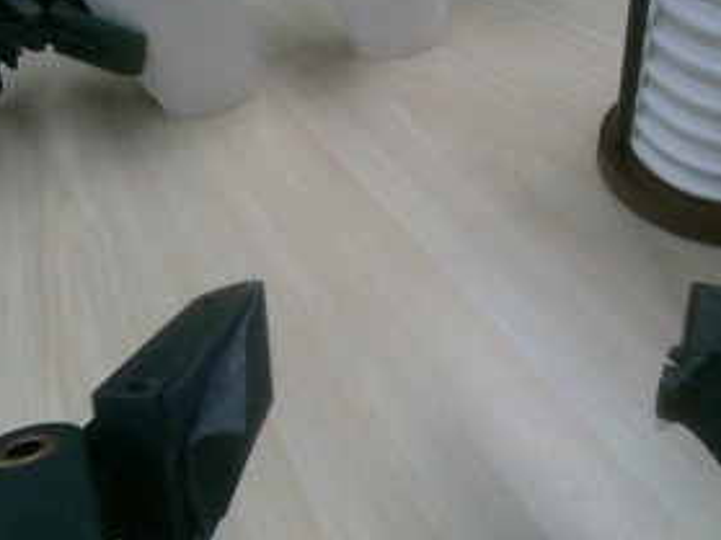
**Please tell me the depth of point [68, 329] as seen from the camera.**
231 mm.

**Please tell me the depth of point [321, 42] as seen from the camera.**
363 mm.

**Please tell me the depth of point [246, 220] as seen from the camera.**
256 mm.

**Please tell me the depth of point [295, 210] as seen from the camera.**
255 mm.

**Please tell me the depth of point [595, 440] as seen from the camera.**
156 mm.

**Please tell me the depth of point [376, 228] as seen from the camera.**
236 mm.

